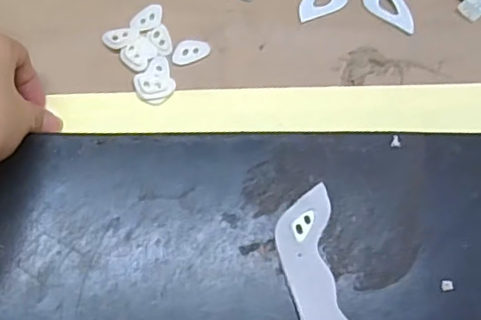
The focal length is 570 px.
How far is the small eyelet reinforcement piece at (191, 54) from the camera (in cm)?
38.8
